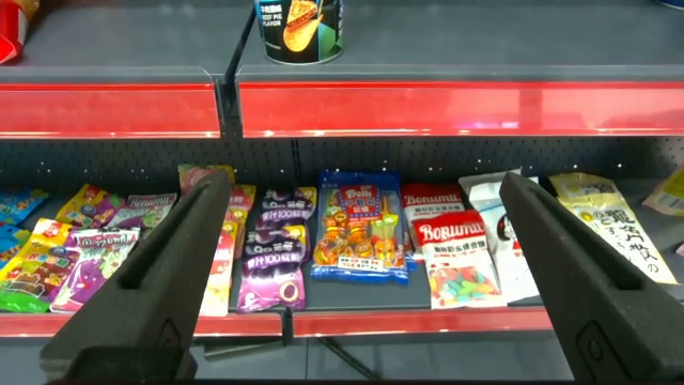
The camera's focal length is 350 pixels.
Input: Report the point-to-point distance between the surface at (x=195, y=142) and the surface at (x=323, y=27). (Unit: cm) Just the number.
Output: 51
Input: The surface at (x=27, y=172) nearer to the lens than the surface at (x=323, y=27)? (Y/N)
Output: N.
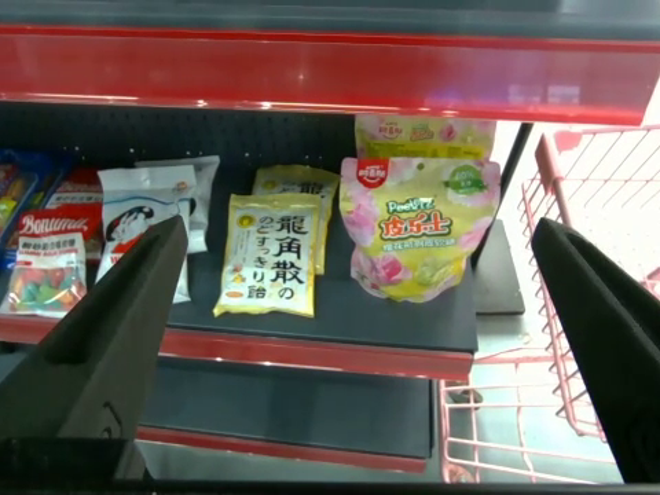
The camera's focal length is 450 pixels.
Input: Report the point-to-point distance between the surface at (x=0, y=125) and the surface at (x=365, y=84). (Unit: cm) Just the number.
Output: 74
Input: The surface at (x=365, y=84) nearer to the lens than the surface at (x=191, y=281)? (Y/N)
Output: Y.
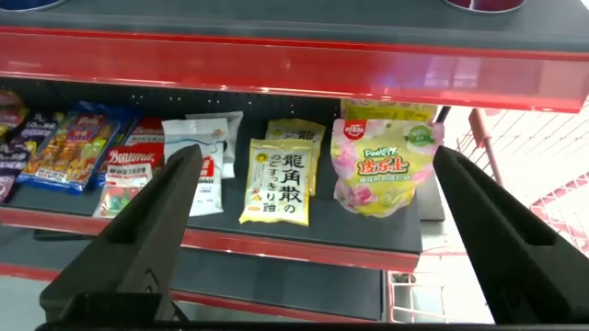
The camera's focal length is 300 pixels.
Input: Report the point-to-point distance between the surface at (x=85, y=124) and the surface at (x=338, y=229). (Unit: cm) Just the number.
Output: 62
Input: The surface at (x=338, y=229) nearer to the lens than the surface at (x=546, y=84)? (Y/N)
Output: N.
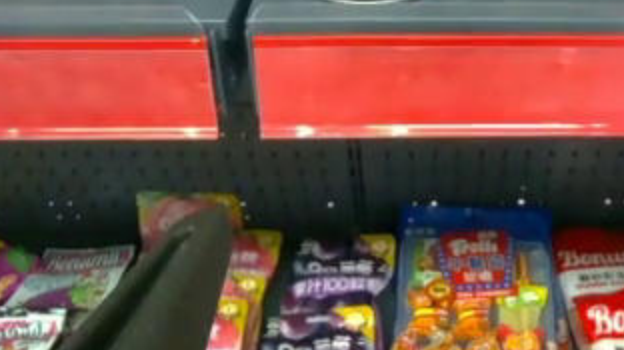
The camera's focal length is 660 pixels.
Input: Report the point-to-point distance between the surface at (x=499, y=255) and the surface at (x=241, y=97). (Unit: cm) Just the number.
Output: 42
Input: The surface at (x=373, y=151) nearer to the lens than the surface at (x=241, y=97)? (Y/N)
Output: N.
